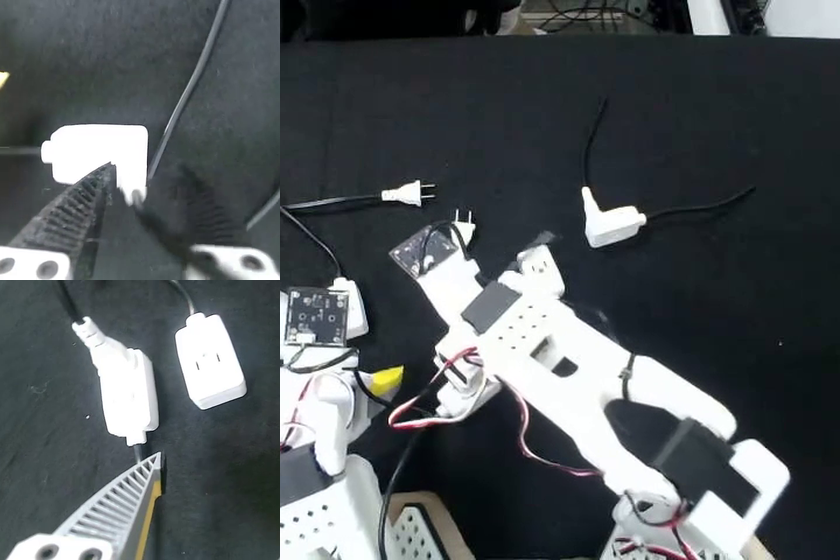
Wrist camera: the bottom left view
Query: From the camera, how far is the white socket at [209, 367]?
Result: Somewhere near 14.6 cm.
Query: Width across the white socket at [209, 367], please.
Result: I'd estimate 3.1 cm.
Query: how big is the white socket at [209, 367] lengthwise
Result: It's about 5.6 cm long.
